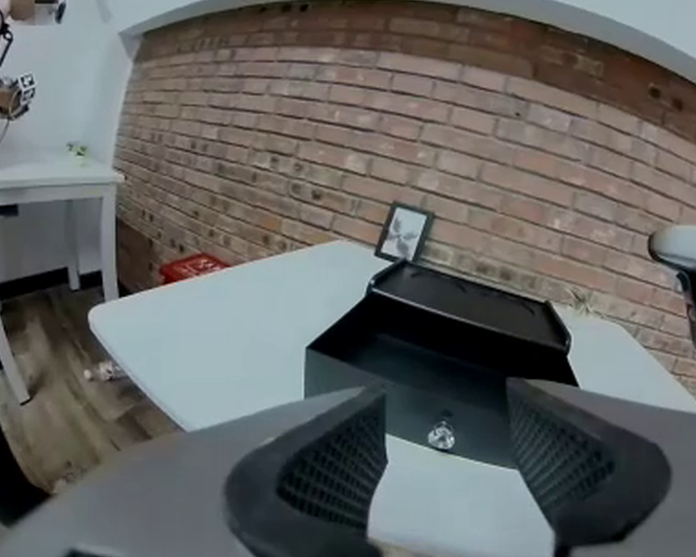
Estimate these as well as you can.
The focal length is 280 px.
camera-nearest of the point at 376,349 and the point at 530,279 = the point at 376,349
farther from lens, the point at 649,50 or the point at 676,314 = the point at 676,314
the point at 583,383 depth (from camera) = 11.5 inches
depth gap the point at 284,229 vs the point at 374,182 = 6.7 inches
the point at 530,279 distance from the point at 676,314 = 17.8 inches
